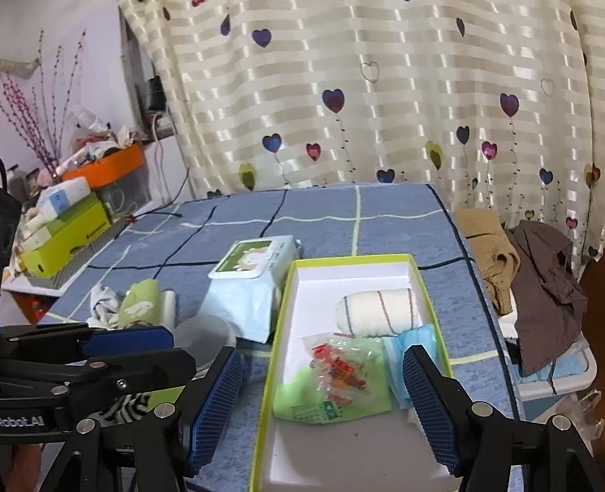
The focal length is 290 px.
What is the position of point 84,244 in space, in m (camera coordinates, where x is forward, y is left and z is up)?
(0.665, 0.620, 0.022)

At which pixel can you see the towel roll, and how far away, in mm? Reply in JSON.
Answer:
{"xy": [376, 314], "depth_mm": 261}

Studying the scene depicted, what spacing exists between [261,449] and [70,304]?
50.9 centimetres

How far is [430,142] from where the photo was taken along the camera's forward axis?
652mm

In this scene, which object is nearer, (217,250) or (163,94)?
(217,250)

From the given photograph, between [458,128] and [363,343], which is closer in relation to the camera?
[363,343]

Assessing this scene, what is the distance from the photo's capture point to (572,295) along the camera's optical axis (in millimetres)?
509

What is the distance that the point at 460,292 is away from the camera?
313mm

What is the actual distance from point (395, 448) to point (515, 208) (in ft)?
2.640

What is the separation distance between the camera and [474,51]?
0.491m

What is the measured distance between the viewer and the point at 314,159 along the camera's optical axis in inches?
28.92

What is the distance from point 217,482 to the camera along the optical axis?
176 mm

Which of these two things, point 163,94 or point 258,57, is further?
point 163,94

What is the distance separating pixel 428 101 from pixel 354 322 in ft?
1.926

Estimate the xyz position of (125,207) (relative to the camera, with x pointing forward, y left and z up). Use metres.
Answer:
(0.824, 0.574, 0.138)

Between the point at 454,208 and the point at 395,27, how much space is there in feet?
1.574

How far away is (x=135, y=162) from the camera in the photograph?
80.8cm

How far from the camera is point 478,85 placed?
0.538 m
